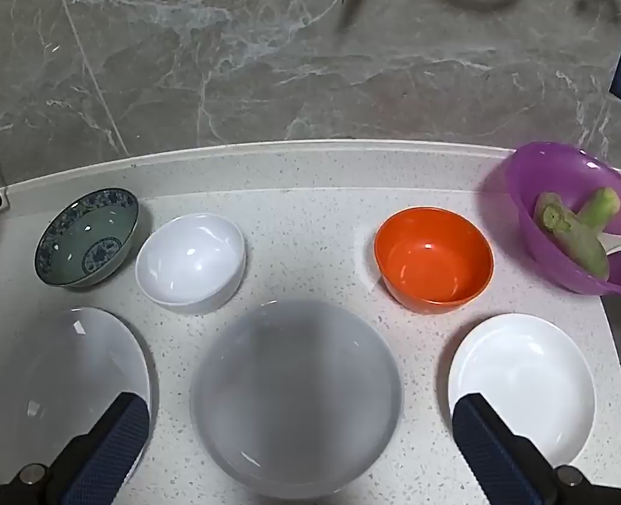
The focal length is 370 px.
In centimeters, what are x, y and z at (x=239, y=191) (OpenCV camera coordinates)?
(-8.4, -7.3, 43.1)

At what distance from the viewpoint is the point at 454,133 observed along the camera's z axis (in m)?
0.38

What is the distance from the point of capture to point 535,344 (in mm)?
280

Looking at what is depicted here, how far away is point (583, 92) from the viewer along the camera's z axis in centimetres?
30.1

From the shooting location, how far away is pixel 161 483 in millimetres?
227

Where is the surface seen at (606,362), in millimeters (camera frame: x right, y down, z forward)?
(286, 96, 259)

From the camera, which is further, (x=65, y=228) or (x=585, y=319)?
(x=65, y=228)

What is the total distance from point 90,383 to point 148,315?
0.290 feet

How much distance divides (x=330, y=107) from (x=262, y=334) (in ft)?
0.77

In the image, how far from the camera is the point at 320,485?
0.738 ft

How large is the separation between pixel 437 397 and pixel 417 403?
0.059 ft

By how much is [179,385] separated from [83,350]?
0.12 meters

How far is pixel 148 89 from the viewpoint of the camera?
0.34m

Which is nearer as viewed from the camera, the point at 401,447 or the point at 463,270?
the point at 401,447

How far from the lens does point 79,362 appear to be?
11.67 inches

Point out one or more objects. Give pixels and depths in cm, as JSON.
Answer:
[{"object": "plain smooth white bowl", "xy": [190, 265], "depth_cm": 36.4}, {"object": "small white saucer-like plate", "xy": [525, 386], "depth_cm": 25.8}, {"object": "large shallow white plate", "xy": [80, 386], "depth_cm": 28.0}, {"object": "translucent purple plastic bowl", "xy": [554, 169], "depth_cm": 35.5}, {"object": "small orange plastic bowl", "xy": [431, 258], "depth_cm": 34.7}]

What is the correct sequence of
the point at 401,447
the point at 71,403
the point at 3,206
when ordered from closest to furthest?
the point at 401,447
the point at 71,403
the point at 3,206

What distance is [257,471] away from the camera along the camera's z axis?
9.21 inches
